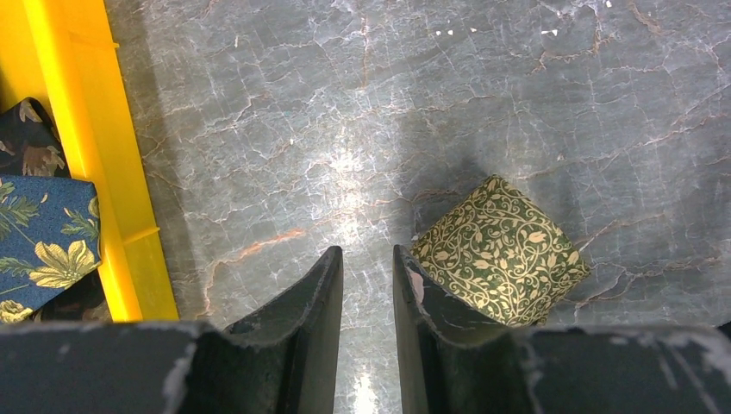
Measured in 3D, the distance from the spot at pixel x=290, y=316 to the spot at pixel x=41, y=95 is thirty centimetres.
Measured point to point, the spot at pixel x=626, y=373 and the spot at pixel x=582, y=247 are twenty-five centimetres apart.
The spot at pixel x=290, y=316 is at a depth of eight centimetres.
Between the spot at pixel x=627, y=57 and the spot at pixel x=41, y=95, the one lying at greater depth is the spot at pixel x=41, y=95.
